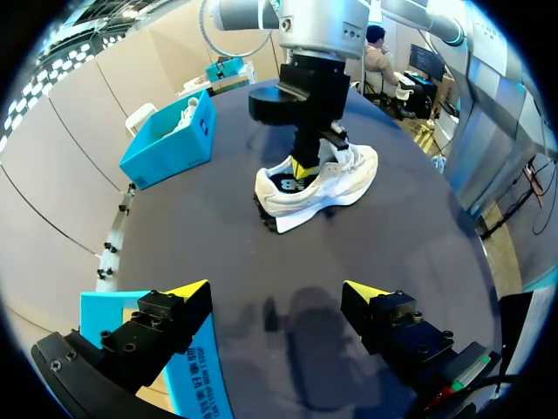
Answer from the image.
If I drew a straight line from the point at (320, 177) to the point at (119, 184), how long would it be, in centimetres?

Looks like 241.8 cm.

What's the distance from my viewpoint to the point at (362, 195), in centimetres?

The depth is 36.9 cm.

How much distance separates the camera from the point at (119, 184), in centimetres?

About 162.5 cm from the camera.

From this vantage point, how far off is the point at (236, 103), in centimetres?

Its depth is about 73.9 cm.

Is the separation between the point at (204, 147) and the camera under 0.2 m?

no

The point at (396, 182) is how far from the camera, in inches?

Around 14.6 in.

